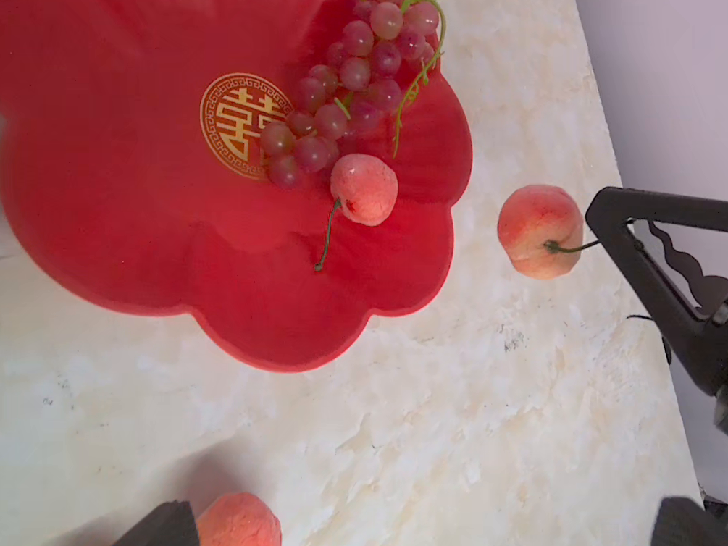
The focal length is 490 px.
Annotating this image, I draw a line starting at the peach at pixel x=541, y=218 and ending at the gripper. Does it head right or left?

left

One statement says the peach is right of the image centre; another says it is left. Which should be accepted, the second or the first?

the first

